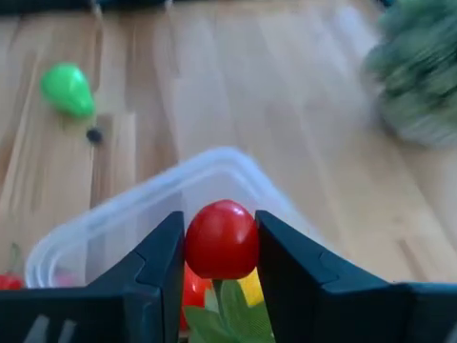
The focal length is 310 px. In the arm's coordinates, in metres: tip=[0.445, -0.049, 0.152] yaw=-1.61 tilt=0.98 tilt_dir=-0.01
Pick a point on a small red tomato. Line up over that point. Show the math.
Small red tomato: pixel (222, 241)
Going straight down, the gripper lands at: (222, 225)
Gap right in the image ≈ -0.001 m
Gap up in the image ≈ -0.011 m
Image right, in the arm's axes = (cos(yaw), sin(yaw)) = (cos(-1.61), sin(-1.61)) = (-0.039, -0.999)
Image up, in the arm's axes = (-sin(yaw), cos(yaw)) = (0.999, -0.039)
Move = gap right * image right + gap up * image up = -0.001 * (-0.039, -0.999) + (-0.011) * (0.999, -0.039) = (-0.011, 0.001) m
Target = tip + move = (0.445, -0.049) + (-0.011, 0.001) = (0.434, -0.048) m
Length of the move = sqrt((-0.011)^2 + 0.001^2) = 0.011 m
Lined up to begin with (within 0.02 m)? 0.011 < 0.02, so yes
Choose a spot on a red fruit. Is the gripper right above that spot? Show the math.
Red fruit: pixel (2, 281)
Going straight down, the gripper lands at: (222, 225)
Gap right in the image ≈ -0.162 m
Gap up in the image ≈ 0.020 m (as if seen from straight overhead; perspective puts the point's pixel below the landing spot)
Image right, in the arm's axes = (cos(yaw), sin(yaw)) = (cos(-1.61), sin(-1.61)) = (-0.039, -0.999)
Image up, in the arm's axes = (-sin(yaw), cos(yaw)) = (0.999, -0.039)
Move = gap right * image right + gap up * image up = -0.162 * (-0.039, -0.999) + 0.020 * (0.999, -0.039) = (0.026, 0.161) m
Target = tip + move = (0.445, -0.049) + (0.026, 0.161) = (0.471, 0.112) m
Length of the move = sqrt(0.026^2 + 0.161^2) = 0.163 m
Lined up (within 0.02 m)? 0.163 >= 0.02, so no
